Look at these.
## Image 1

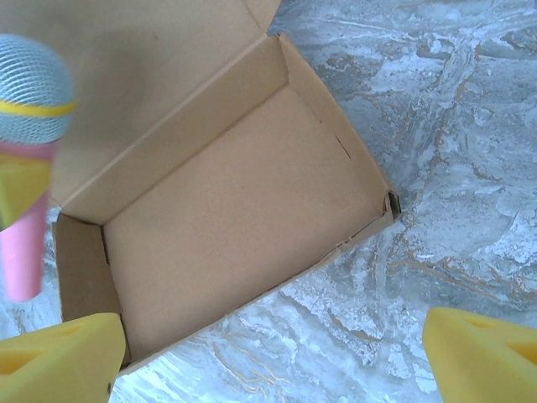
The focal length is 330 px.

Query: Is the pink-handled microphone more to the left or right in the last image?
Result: left
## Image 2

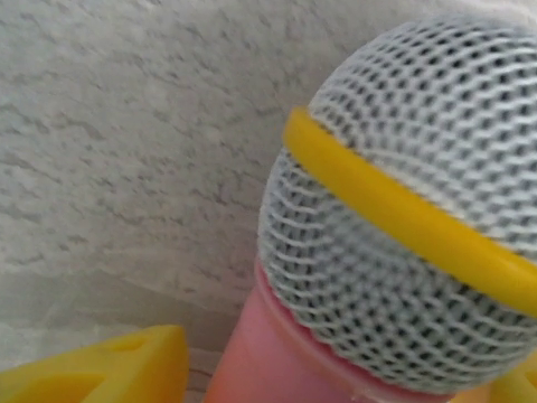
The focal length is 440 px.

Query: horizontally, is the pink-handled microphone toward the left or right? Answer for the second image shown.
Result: right
